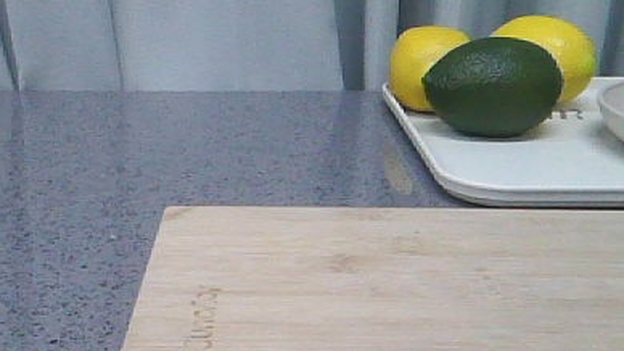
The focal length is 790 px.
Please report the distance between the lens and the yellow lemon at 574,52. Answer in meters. 0.568 m.
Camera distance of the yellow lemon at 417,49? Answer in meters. 0.573 m.
